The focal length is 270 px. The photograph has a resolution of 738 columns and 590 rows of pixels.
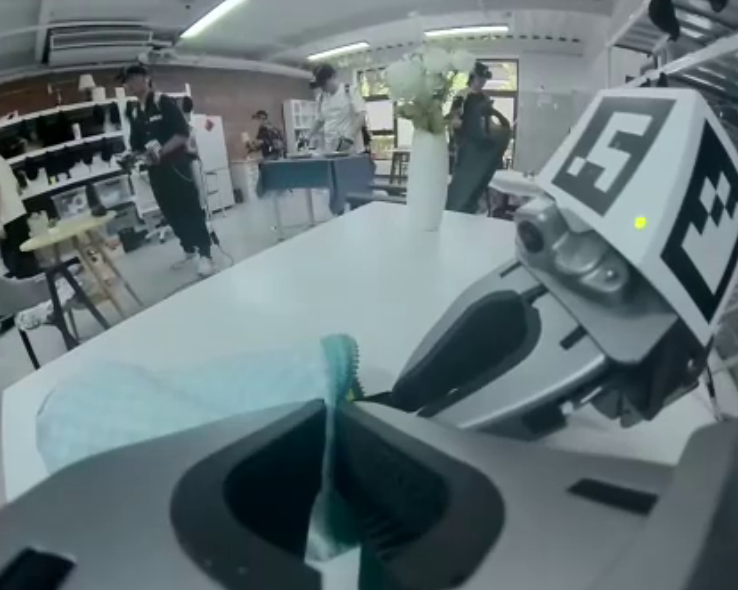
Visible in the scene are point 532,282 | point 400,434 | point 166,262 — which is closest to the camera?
point 400,434

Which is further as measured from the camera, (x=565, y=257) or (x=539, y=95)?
(x=539, y=95)

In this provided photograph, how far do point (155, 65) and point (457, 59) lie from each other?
4637mm

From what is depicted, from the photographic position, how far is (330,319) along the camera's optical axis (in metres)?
0.279

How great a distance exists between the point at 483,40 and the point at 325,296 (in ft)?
19.578

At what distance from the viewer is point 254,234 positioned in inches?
115.21

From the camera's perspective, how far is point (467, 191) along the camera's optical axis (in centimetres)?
97.6

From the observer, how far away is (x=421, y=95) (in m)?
0.349

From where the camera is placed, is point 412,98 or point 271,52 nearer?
point 412,98

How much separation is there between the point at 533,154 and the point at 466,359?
5.528 meters

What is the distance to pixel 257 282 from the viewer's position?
1.121 feet

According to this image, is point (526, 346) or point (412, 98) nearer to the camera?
point (526, 346)

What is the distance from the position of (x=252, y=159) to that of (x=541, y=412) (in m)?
5.063

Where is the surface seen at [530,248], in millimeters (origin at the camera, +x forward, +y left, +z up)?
(134, -86, 23)

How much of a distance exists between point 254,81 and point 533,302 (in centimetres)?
562.1

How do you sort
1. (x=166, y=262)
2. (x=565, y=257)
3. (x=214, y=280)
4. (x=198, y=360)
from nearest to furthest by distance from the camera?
(x=565, y=257) → (x=198, y=360) → (x=214, y=280) → (x=166, y=262)

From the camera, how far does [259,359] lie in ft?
0.725

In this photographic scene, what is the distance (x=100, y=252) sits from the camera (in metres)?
1.192

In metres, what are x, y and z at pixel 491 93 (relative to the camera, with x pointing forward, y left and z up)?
(4.305, -2.517, 3.826)

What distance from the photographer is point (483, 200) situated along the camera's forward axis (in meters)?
2.179

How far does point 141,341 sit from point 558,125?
5630 mm

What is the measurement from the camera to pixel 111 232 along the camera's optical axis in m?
2.362

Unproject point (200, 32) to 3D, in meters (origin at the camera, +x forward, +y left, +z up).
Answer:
(2.319, 2.261, 3.738)
